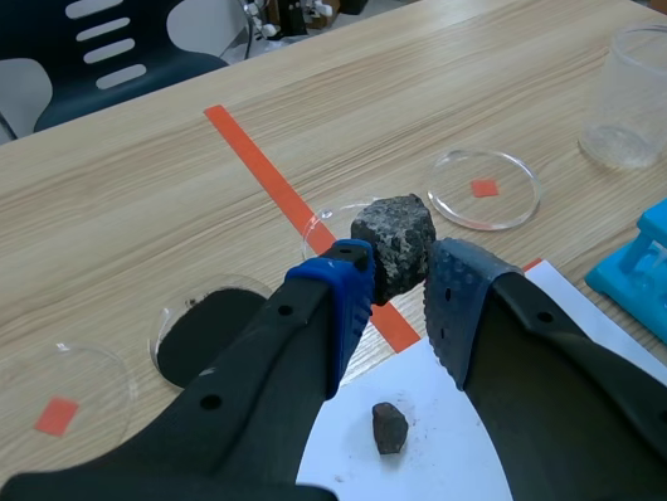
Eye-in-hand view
### I need to know if the grey mineral located at (393, 242) is closer than 300 mm to the camera.
a. Yes
b. No
a

### Not the pixel distance, the real one: how far is the point at (536, 494) from the grey mineral located at (393, 242)?
a. 116 mm
b. 80 mm
c. 168 mm
b

### How far away does the point at (140, 142) sit from the point where this was shot?
a. 894 mm
b. 466 mm
b

### What is the depth value of the point at (364, 412)?
a. 292 mm
b. 642 mm
a

### How far off is the point at (64, 9) from whoever took this picture?
a. 604 mm
b. 2079 mm
c. 912 mm
d. 1377 mm
c

### Find the distance between the point at (24, 326) and the camera.
a. 340 mm
b. 190 mm
a

### Along the viewing direction, how far away is the point at (536, 494)?
a. 47 mm
b. 98 mm
b

### Depth of the point at (647, 471) from the viewer?
a. 69 mm
b. 40 mm
c. 117 mm
d. 23 mm
a

